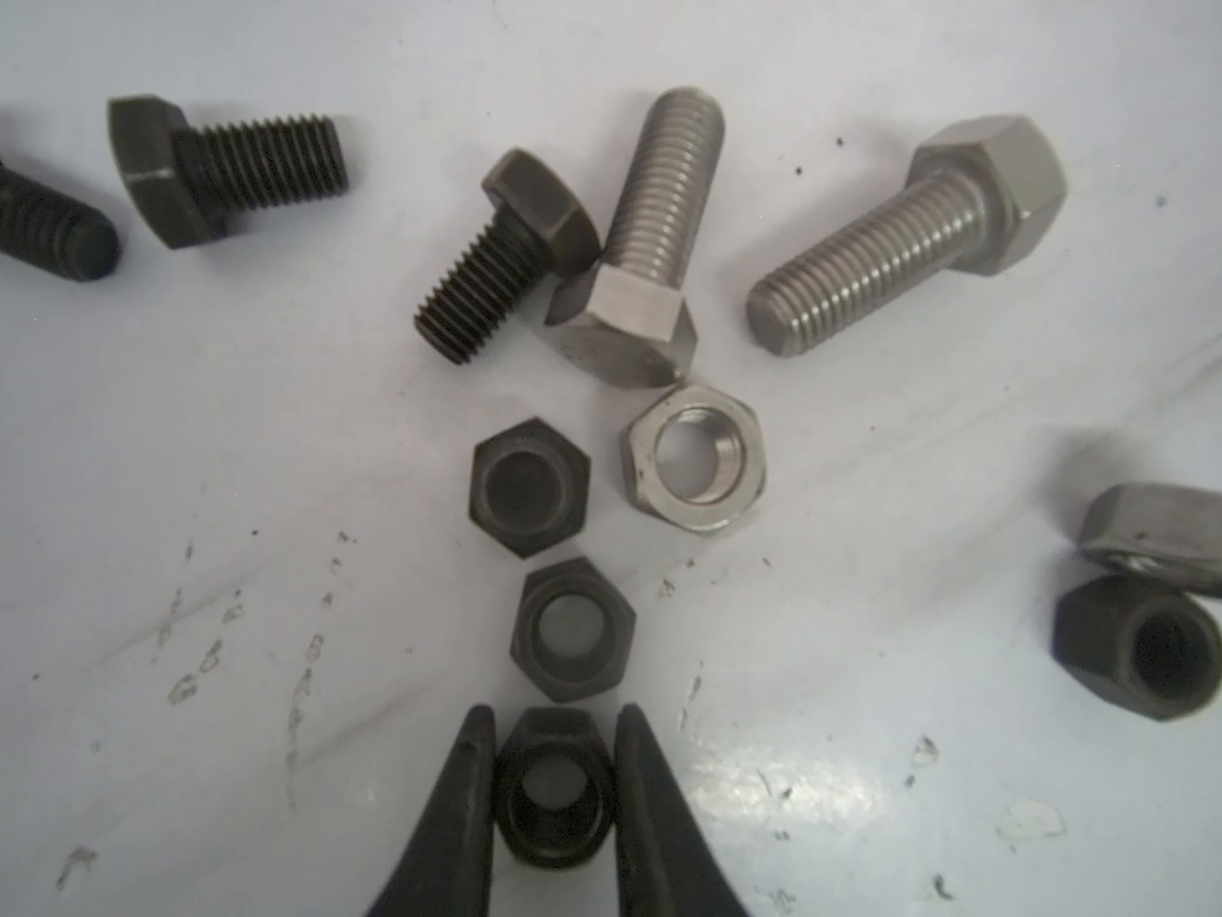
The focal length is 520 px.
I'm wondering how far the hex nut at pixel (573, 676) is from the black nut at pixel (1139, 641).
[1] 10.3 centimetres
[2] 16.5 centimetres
1

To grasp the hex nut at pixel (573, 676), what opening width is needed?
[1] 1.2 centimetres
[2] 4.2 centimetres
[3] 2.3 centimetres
3

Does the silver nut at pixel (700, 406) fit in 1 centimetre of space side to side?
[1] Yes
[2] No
2

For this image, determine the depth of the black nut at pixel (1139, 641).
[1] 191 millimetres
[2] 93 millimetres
2

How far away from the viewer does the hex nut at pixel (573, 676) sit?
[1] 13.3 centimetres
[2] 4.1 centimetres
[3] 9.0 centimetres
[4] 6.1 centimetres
3

